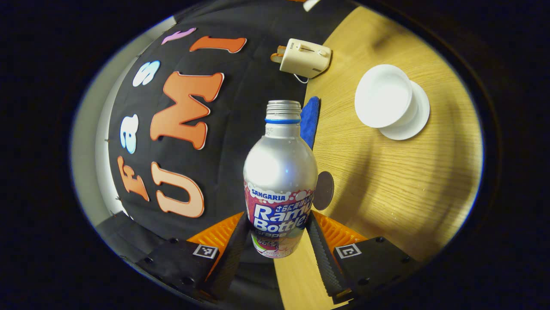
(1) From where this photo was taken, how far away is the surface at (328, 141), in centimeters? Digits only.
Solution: 30.1
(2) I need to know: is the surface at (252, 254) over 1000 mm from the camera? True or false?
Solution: False.
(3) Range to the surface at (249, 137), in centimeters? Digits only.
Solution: 51.2
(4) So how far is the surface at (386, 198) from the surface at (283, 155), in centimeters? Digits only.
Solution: 14.3
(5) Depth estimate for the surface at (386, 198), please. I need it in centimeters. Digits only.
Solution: 11.7
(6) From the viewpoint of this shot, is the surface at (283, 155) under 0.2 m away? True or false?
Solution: True.
